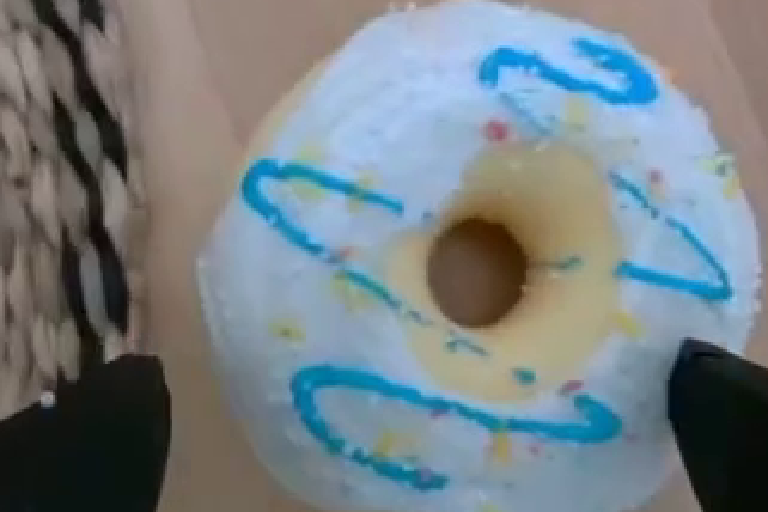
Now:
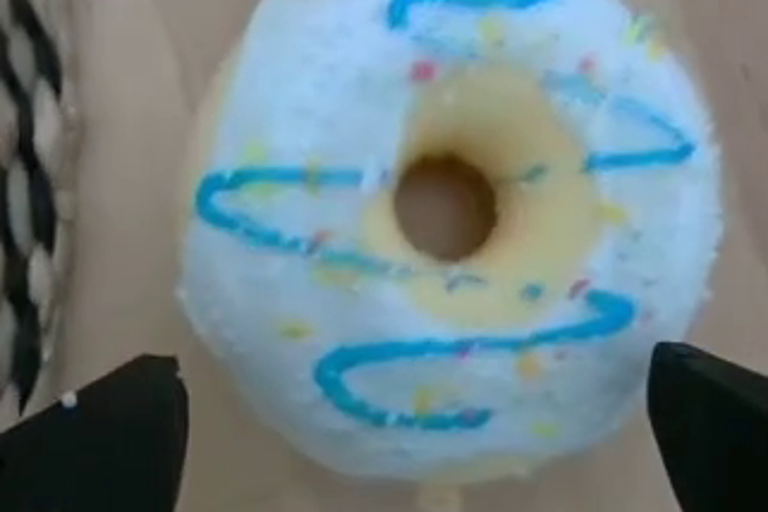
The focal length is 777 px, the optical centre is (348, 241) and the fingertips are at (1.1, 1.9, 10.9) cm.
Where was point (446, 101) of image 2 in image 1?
[510, 166]
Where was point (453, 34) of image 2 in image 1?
[538, 105]
